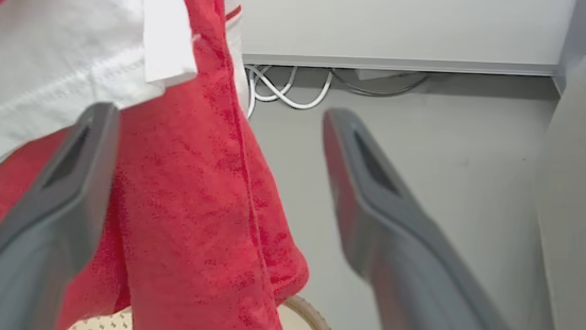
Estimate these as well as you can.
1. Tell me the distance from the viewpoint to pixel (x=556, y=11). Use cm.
70.9 centimeters
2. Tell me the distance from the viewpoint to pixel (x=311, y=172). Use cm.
75.0 centimeters
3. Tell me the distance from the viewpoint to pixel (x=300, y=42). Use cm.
79.9 centimeters
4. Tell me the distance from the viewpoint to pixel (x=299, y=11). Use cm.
75.8 centimeters
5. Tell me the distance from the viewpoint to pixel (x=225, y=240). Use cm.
22.4 centimeters
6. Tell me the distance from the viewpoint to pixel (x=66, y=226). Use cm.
7.7 centimeters
